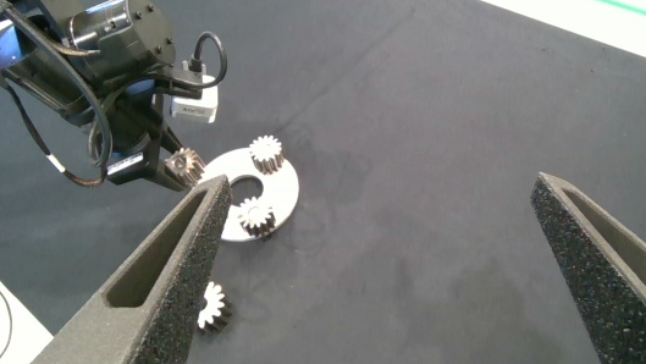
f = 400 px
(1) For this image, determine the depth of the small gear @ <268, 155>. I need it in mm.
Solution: 505 mm.
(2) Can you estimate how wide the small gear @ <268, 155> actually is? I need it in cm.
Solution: 4 cm.
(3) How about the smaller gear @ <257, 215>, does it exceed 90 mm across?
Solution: No.
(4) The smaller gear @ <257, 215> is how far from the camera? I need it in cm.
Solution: 46 cm.
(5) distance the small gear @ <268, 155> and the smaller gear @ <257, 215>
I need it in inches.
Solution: 4 in.
